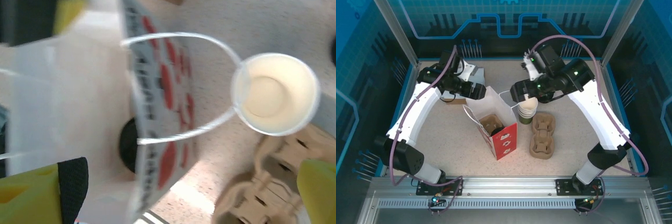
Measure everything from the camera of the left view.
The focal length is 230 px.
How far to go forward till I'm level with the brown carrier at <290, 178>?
About 0.167 m.
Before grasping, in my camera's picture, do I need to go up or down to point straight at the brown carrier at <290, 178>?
Shift down.
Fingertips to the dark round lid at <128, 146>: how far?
The fingertips are 0.251 m from the dark round lid at <128, 146>.
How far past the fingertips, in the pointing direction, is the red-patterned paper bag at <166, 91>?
The red-patterned paper bag at <166, 91> is 0.156 m ahead.
